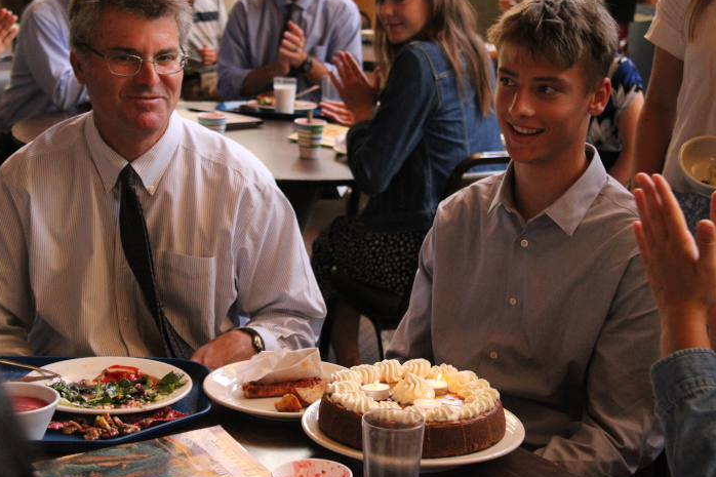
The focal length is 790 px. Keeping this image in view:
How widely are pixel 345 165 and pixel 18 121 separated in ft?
4.85

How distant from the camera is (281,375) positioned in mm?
1310

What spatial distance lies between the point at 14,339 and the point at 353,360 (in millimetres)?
1624

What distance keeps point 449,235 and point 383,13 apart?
4.71 ft

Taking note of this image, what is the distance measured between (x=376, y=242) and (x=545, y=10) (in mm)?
1300

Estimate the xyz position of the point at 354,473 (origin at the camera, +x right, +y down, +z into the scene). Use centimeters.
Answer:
(0, 32, 107)

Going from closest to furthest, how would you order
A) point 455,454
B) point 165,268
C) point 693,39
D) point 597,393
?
1. point 455,454
2. point 597,393
3. point 165,268
4. point 693,39

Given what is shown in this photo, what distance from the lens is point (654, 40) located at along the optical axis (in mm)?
2153

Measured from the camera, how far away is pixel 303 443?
3.82 ft

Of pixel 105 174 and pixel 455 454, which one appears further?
pixel 105 174

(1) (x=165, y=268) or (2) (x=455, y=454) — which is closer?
(2) (x=455, y=454)

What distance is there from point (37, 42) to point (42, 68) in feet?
0.43

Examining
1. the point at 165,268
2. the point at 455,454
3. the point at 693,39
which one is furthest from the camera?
the point at 693,39

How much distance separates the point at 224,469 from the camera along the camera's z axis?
3.38 feet

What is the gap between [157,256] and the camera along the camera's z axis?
5.56 feet

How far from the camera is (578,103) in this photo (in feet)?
5.27

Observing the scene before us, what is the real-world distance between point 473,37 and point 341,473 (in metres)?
2.08

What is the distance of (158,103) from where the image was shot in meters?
1.73

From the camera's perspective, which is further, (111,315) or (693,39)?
(693,39)

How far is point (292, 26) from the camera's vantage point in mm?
3969

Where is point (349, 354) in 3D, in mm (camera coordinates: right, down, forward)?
(-34, 458, 3142)

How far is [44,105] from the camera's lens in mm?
3548

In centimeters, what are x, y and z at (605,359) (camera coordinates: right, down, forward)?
(45, 22, 145)
